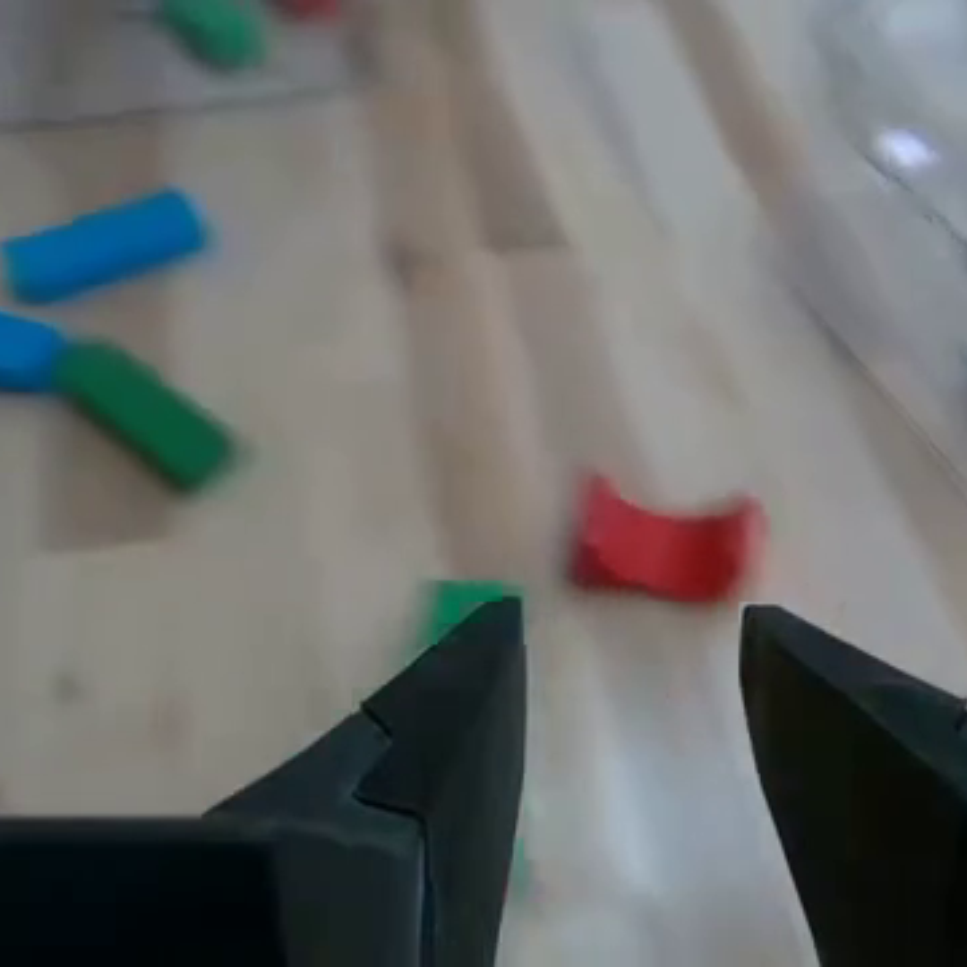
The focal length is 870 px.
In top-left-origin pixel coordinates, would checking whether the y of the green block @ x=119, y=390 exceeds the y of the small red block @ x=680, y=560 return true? No
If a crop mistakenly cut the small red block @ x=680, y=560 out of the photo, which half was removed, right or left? Right
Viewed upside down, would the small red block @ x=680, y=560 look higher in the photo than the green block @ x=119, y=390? Yes
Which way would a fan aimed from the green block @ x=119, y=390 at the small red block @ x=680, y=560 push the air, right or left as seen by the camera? Right
